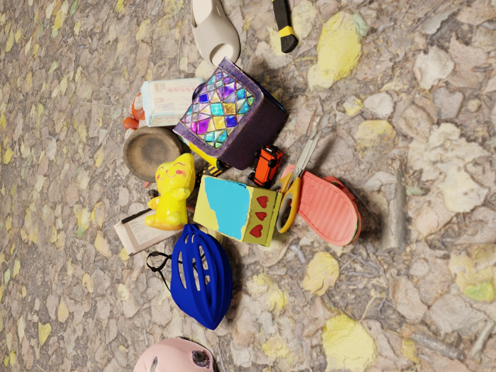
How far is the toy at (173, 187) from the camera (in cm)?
117.0
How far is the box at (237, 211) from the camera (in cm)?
104.7
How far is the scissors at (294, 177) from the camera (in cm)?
96.5
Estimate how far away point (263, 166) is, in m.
1.02
